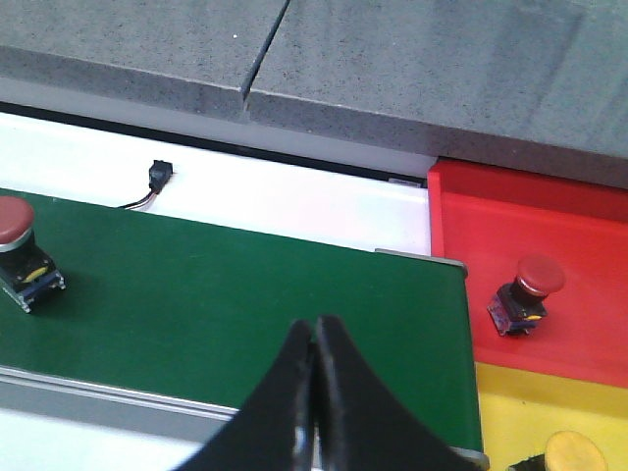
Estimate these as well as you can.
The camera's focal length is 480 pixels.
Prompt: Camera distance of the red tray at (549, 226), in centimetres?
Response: 54.8 cm

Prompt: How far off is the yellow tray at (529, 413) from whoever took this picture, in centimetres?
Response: 39.3 cm

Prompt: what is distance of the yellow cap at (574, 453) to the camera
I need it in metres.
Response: 0.298 m

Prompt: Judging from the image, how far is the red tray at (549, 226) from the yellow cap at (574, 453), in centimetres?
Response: 30.5 cm

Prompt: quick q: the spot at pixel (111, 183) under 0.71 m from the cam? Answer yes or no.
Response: yes

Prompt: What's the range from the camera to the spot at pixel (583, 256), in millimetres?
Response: 521 mm

